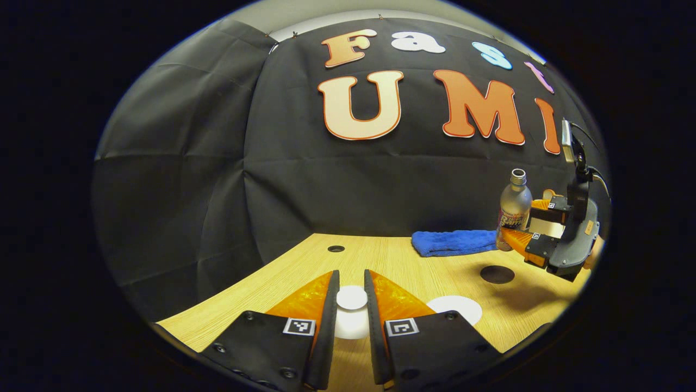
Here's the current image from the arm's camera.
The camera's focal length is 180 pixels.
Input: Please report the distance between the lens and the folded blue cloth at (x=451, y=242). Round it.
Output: 46cm
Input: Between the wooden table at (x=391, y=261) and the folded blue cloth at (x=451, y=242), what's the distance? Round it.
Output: 20cm
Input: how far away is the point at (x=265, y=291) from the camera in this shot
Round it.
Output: 28cm
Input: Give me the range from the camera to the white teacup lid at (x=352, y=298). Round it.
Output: 10cm
